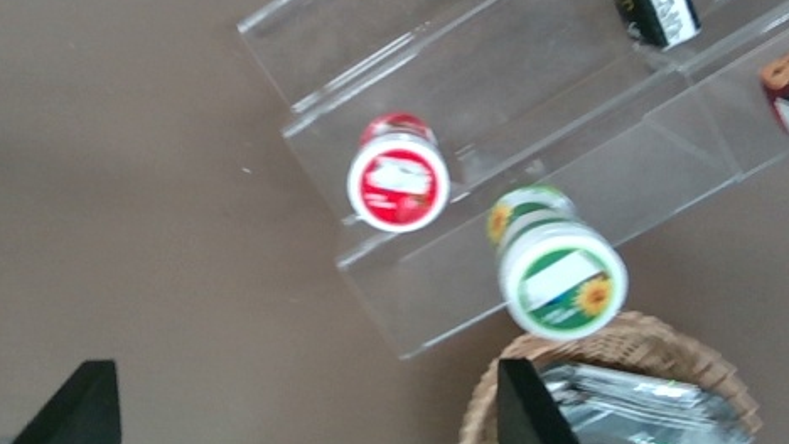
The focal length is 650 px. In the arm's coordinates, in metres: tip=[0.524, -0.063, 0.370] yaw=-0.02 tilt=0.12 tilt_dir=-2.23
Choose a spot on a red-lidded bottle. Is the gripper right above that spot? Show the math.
Red-lidded bottle: pixel (398, 184)
Spot straight below the gripper: (363, 150)
Error right in the image ≈ 0.019 m
Error up in the image ≈ -0.019 m
Image right, in the arm's axes = (cos(yaw), sin(yaw)) = (cos(-0.02), sin(-0.02)) = (1.000, -0.020)
Image up, in the arm's axes = (-sin(yaw), cos(yaw)) = (0.020, 1.000)
Move = error right × image right + error up × image up = 0.019 × (1.000, -0.020) + (-0.019) × (0.020, 1.000) = (0.019, -0.019) m
Target = tip + move = (0.524, -0.063) + (0.019, -0.019) = (0.543, -0.082) m
Length of the move = √(0.019² + (-0.019)²) = 0.027 m
Lined up (within 0.02 m)? 0.027 ≥ 0.02, so no
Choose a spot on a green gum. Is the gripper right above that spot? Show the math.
Green gum: pixel (560, 276)
Spot straight below the gripper: (363, 150)
Error right in the image ≈ 0.095 m
Error up in the image ≈ -0.045 m
Image right, in the arm's axes = (cos(yaw), sin(yaw)) = (cos(-0.02), sin(-0.02)) = (1.000, -0.020)
Image up, in the arm's axes = (-sin(yaw), cos(yaw)) = (0.020, 1.000)
Move = error right × image right + error up × image up = 0.095 × (1.000, -0.020) + (-0.045) × (0.020, 1.000) = (0.094, -0.047) m
Target = tip + move = (0.524, -0.063) + (0.094, -0.047) = (0.618, -0.110) m
Length of the move = √(0.094² + (-0.047)²) = 0.105 m
Lined up (within 0.02 m)? 0.105 ≥ 0.02, so no
